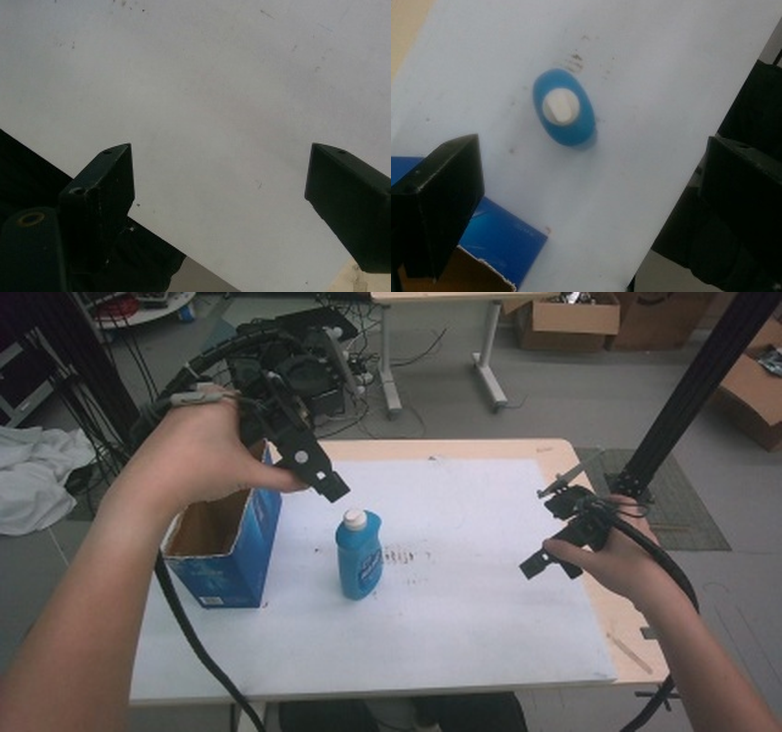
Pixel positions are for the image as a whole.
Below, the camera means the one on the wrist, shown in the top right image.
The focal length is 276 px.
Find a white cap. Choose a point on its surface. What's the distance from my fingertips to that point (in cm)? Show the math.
Where the fingertips would meet: pixel (587, 158), depth ≈ 11.4 cm
White cap: pixel (559, 106), depth ≈ 23.3 cm
Forward = object depth - fingertip depth = 23.3 - 11.4 = 11.9 cm
Right of the fingertips ≈ -1.4 cm
Down from the fingertips ≈ -3.6 cm
Straight-line distance = sqrt(forward^2 + right^2 + down^2) = sqrt(11.9^2 + (-1.4)^2 + (-3.6)^2) = 12.5 cm
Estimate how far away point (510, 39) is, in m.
0.45
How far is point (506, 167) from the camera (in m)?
0.44
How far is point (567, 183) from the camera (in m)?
0.43
